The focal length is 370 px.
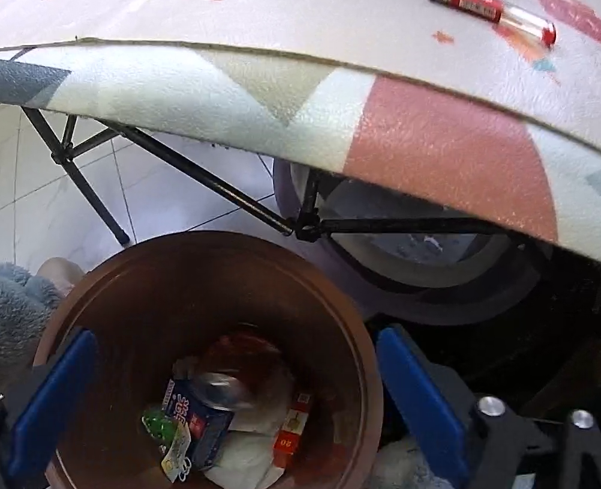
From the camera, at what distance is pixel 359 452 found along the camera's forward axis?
0.683ft

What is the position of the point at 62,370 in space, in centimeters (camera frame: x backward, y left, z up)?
(-7.9, 6.2, -3.5)

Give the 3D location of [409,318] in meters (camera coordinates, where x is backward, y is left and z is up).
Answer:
(-0.429, -0.134, -0.088)

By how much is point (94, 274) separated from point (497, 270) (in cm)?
44.5

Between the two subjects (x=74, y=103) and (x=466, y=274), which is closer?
(x=74, y=103)

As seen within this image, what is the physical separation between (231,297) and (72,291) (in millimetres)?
151

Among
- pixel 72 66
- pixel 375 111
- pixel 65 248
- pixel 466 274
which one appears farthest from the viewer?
pixel 65 248

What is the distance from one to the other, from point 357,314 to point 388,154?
0.15 m

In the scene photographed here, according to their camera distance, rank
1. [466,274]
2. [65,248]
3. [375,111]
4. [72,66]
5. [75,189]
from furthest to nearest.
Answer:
[75,189] > [65,248] > [466,274] > [72,66] > [375,111]

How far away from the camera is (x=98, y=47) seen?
0.16 metres

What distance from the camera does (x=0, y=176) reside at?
2.498 ft

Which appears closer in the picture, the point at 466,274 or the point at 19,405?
the point at 19,405

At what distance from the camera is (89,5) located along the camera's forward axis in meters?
0.19

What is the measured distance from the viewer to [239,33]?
0.15 metres

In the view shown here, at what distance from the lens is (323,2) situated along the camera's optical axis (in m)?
0.17

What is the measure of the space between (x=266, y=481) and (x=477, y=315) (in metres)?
0.31

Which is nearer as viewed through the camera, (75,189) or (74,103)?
(74,103)

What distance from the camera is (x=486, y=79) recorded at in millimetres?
137

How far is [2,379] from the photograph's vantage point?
25.6 cm

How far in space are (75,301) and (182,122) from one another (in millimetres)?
195

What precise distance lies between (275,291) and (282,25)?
0.21 metres

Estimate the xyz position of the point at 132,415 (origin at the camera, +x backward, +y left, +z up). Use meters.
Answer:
(-0.358, 0.183, -0.199)

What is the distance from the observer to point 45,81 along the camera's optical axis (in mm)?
156
